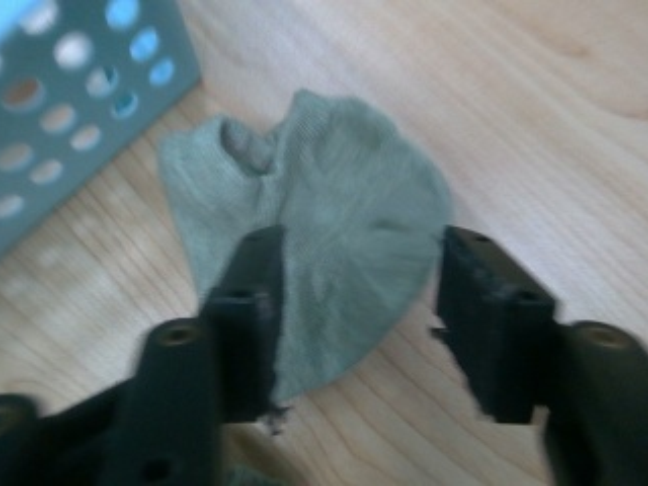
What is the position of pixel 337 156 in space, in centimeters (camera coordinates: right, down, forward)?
(0.4, -2.8, 14.5)

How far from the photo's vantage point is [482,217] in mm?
155

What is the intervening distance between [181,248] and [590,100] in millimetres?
158

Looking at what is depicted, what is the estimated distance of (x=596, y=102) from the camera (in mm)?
163

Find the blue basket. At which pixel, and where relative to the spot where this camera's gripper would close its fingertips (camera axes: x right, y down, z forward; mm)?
(43, 112), offset (-76, -38, -6)

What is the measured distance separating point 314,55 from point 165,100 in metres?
0.056

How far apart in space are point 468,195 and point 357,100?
5.2 cm

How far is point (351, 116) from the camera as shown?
0.144 m

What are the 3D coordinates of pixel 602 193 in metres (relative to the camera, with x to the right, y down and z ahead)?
(0.100, -0.018, 0.159)

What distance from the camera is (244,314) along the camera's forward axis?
7.3 cm

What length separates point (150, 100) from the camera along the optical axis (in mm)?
141

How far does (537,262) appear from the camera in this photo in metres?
0.154

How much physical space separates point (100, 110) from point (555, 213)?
0.152 metres

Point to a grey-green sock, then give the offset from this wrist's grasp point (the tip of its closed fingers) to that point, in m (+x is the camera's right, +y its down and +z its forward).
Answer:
(327,193), offset (-0.007, -0.023, 0.031)

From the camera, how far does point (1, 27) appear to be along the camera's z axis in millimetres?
71

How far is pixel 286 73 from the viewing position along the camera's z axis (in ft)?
0.521

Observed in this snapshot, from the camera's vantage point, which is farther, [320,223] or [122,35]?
[320,223]

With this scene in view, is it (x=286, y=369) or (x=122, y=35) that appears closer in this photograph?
(x=122, y=35)
